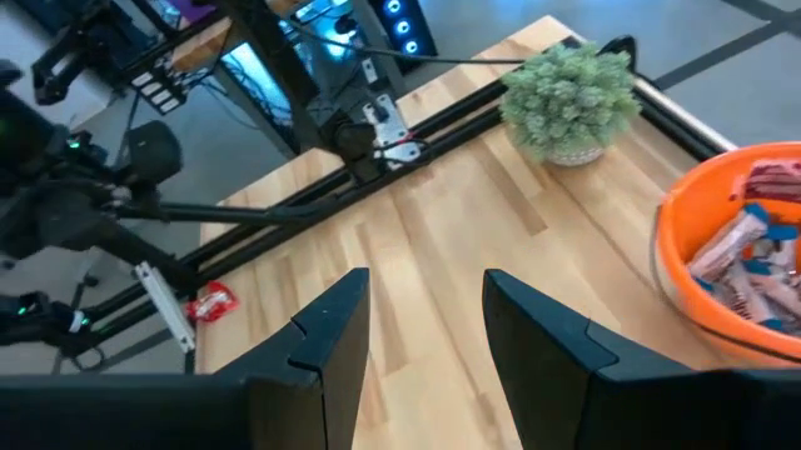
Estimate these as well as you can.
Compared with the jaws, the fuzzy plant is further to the right in the image.
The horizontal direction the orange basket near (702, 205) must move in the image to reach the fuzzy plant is left.
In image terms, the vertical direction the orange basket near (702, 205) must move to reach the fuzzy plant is up.
